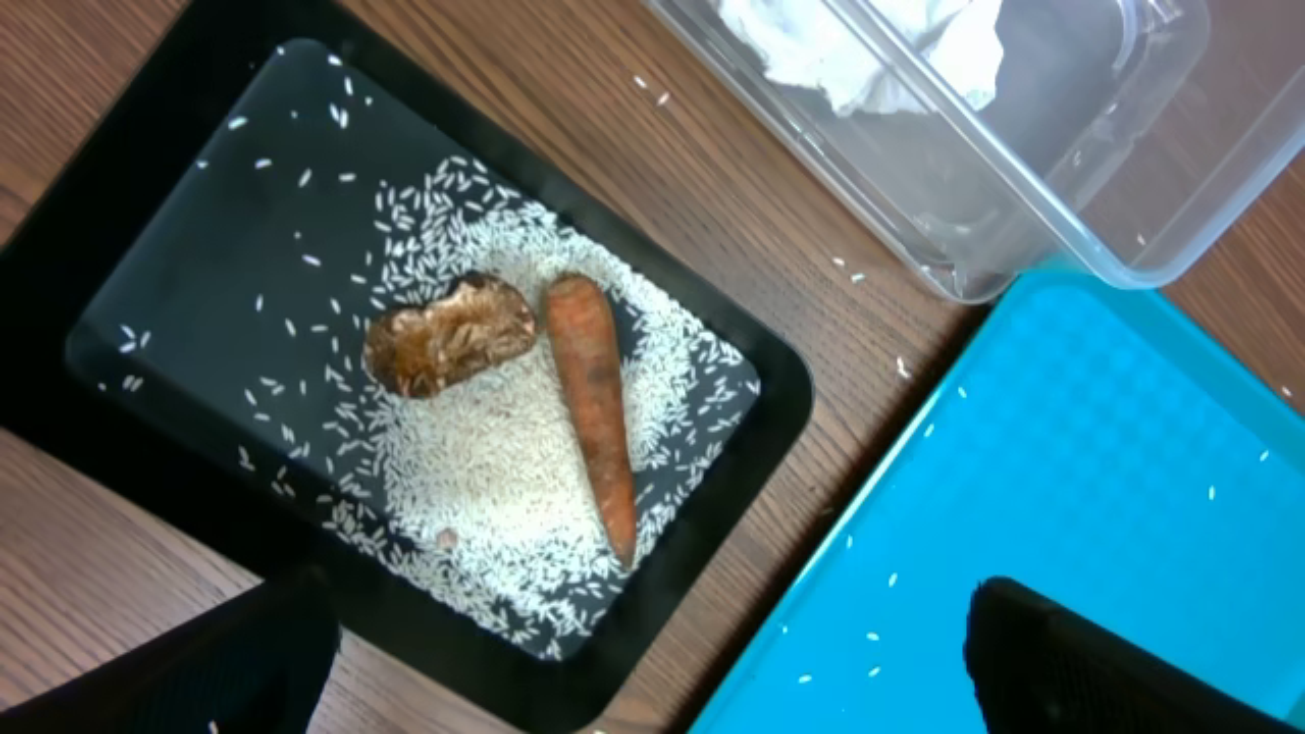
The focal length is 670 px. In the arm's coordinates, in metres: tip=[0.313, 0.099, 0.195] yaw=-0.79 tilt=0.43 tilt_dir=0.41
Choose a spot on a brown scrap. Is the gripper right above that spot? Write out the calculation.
Brown scrap: pixel (451, 335)
Where the gripper would land: (581, 427)
Gap right in the image ≈ -0.051 m
Gap up in the image ≈ 0.037 m
Image right, in the arm's axes = (cos(yaw), sin(yaw)) = (cos(-0.79), sin(-0.79)) = (0.704, -0.710)
Image up, in the arm's axes = (-sin(yaw), cos(yaw)) = (0.710, 0.704)
Move = gap right * image right + gap up * image up = -0.051 * (0.704, -0.710) + 0.037 * (0.710, 0.704) = (-0.010, 0.062) m
Goal = tip + move = (0.313, 0.099) + (-0.010, 0.062) = (0.303, 0.161) m
Distance to move = sqrt((-0.010)^2 + 0.062^2) = 0.063 m
Lined up (within 0.02 m)? 0.063 >= 0.02, so no
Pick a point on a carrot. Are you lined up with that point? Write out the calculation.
Carrot: pixel (592, 441)
Where the gripper would land: (581, 427)
Gap right in the image ≈ 0.004 m
Gap up in the image ≈ -0.006 m
Image right, in the arm's axes = (cos(yaw), sin(yaw)) = (cos(-0.79), sin(-0.79)) = (0.704, -0.710)
Image up, in the arm's axes = (-sin(yaw), cos(yaw)) = (0.710, 0.704)
Move = gap right * image right + gap up * image up = 0.004 * (0.704, -0.710) + (-0.006) * (0.710, 0.704) = (-0.001, -0.007) m
Goal = tip + move = (0.313, 0.099) + (-0.001, -0.007) = (0.312, 0.092) m
Distance to move = sqrt((-0.001)^2 + (-0.007)^2) = 0.007 m
Lined up (within 0.02 m)? 0.007 < 0.02, so yes
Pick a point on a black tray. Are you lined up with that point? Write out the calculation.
Black tray: pixel (184, 266)
Where the gripper would land: (581, 427)
Gap right in the image ≈ -0.158 m
Gap up in the image ≈ 0.064 m
Image right, in the arm's axes = (cos(yaw), sin(yaw)) = (cos(-0.79), sin(-0.79)) = (0.704, -0.710)
Image up, in the arm's axes = (-sin(yaw), cos(yaw)) = (0.710, 0.704)
Move = gap right * image right + gap up * image up = -0.158 * (0.704, -0.710) + 0.064 * (0.710, 0.704) = (-0.066, 0.157) m
Goal = tip + move = (0.313, 0.099) + (-0.066, 0.157) = (0.247, 0.256) m
Distance to move = sqrt((-0.066)^2 + 0.157^2) = 0.170 m
Lined up (within 0.02 m)? 0.170 >= 0.02, so no
